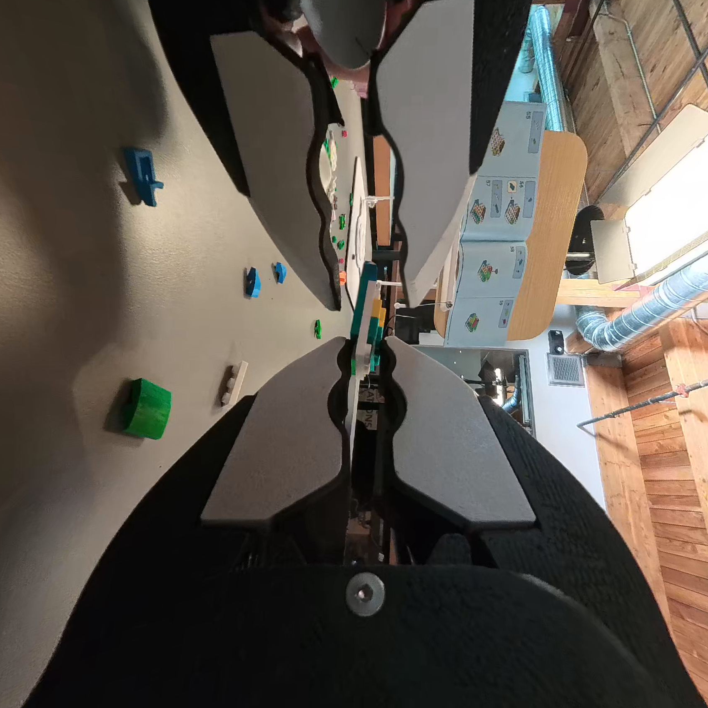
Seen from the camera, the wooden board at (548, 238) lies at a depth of 57 centimeters.
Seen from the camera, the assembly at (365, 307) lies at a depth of 13 centimeters.
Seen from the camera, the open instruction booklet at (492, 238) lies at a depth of 55 centimeters.
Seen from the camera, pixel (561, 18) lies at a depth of 479 centimeters.
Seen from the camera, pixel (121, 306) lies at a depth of 11 centimeters.
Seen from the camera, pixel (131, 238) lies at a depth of 11 centimeters.
